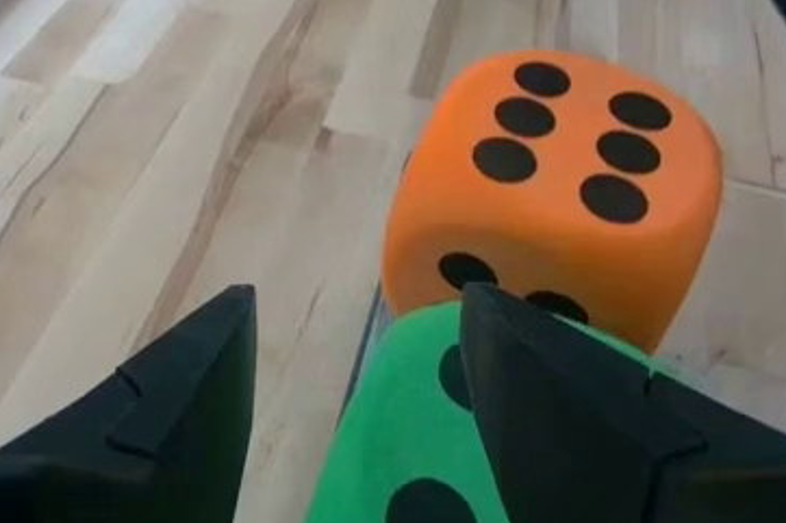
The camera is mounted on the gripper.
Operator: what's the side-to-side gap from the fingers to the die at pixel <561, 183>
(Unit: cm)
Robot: 5.7 centimetres right, roughly.
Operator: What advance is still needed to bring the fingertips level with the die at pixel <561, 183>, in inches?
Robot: About 3.0 inches.
